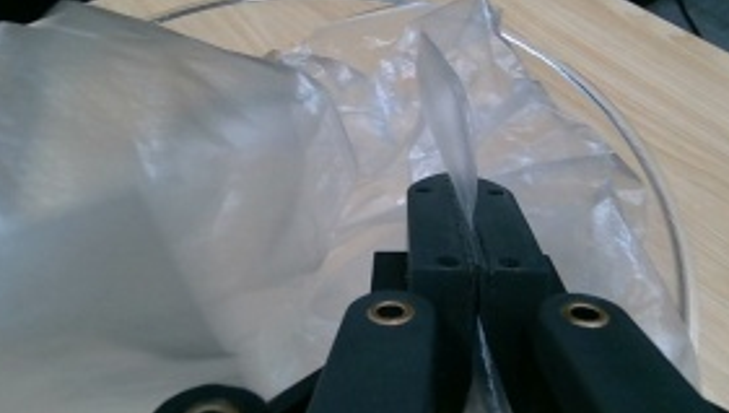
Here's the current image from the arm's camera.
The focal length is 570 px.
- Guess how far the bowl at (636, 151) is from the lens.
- 33 centimeters
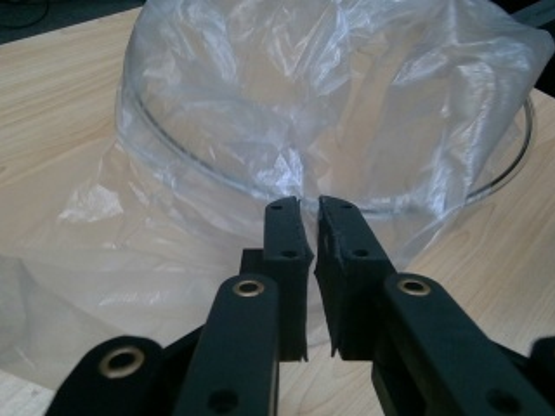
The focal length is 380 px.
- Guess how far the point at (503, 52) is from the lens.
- 17 centimeters
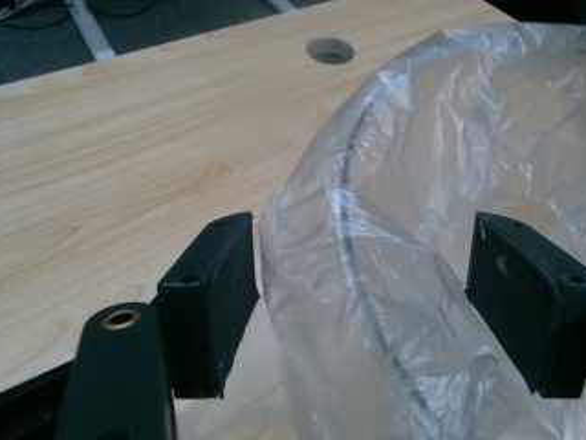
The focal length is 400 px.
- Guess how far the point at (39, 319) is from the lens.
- 24 centimeters
